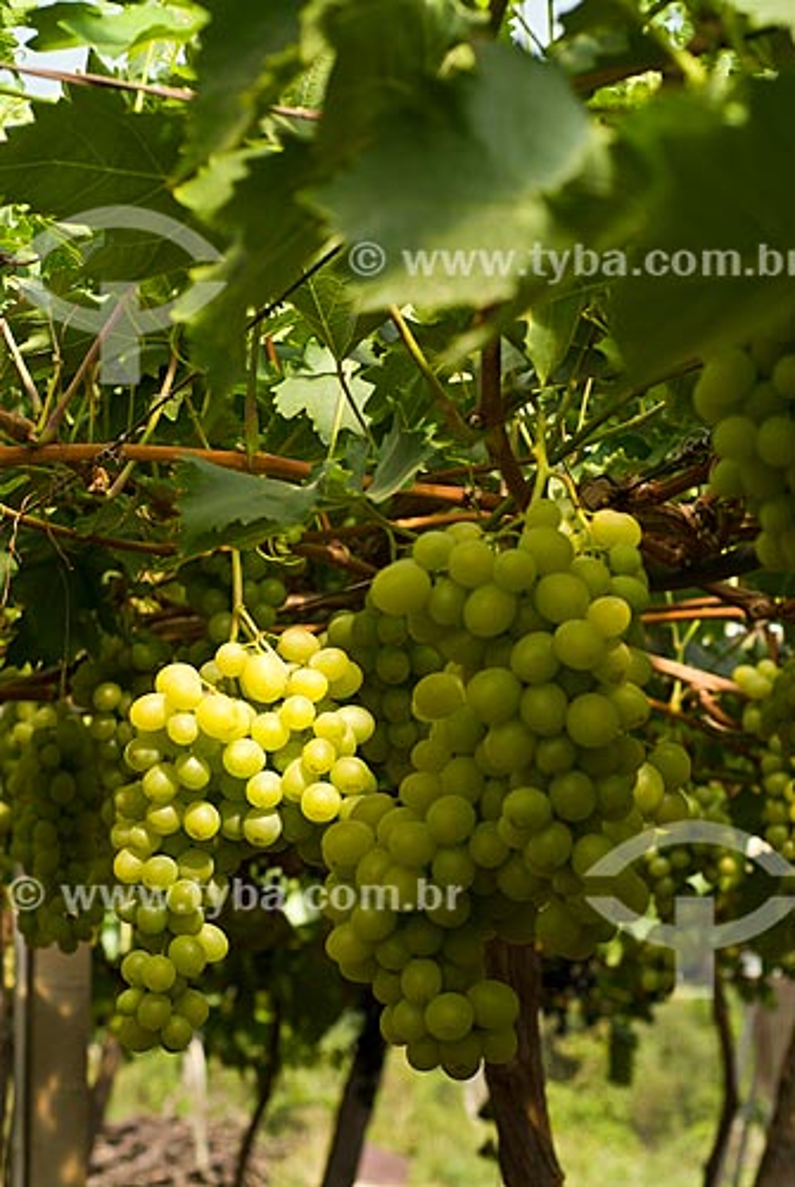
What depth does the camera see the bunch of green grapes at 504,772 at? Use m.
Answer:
~1.138 m
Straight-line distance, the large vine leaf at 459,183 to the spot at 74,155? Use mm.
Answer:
~475 mm
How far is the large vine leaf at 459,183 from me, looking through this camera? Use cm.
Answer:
~79.9 cm
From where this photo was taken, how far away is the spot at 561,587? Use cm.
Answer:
~111.1 cm
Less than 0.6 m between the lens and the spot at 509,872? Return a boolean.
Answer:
false
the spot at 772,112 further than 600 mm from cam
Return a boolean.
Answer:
true
